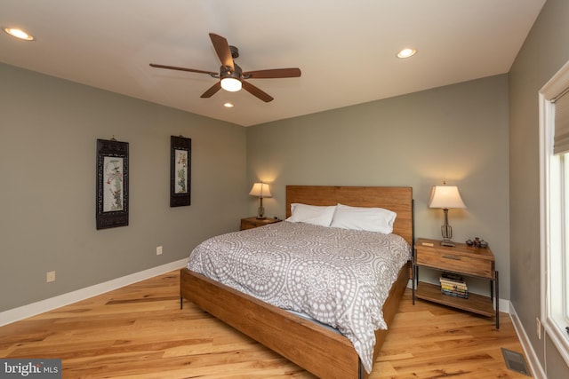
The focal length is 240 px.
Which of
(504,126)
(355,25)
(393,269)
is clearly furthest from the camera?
(504,126)

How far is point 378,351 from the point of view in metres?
1.71

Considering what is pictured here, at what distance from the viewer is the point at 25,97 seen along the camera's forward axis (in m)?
2.41

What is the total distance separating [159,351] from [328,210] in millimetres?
2468

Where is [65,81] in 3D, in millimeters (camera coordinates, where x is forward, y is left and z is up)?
(2662, 2480, 1228)

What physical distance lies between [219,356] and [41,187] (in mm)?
2562

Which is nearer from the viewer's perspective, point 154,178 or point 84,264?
point 84,264

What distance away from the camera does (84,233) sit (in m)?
2.83

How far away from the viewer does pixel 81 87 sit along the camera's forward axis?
2777mm

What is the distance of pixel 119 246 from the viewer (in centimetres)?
314

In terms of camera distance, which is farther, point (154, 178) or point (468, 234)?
point (154, 178)

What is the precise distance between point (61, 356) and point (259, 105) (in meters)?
3.39

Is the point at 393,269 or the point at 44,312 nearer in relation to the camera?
the point at 393,269

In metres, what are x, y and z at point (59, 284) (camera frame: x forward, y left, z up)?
(2.64, 2.53, -1.07)

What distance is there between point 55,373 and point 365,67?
142 inches

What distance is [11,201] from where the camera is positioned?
2.34m

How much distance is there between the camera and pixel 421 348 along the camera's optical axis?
1.95 meters

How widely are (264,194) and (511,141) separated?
3.34 m

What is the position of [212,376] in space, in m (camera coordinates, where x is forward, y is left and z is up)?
(1.69, 0.52, -1.34)

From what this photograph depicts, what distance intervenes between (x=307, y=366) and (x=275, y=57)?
250cm

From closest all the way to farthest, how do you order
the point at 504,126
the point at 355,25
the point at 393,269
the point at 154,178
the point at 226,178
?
the point at 355,25, the point at 393,269, the point at 504,126, the point at 154,178, the point at 226,178

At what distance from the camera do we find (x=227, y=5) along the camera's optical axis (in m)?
1.56

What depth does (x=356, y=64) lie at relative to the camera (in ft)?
7.57
